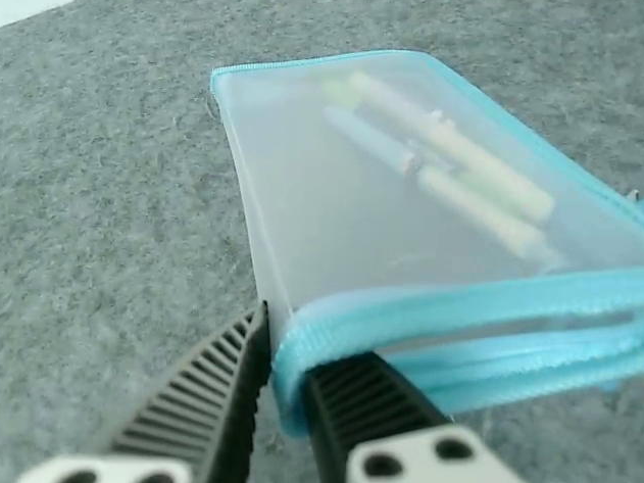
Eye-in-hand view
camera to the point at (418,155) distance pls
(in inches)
Roughly 8.0 in
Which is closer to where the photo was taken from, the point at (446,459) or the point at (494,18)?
The point at (446,459)
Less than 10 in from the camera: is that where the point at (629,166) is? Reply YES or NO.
YES
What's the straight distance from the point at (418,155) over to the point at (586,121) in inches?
Roughly 3.2 in
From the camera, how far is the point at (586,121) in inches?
Roughly 8.4 in
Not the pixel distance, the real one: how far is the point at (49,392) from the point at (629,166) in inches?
Roughly 10.2 in
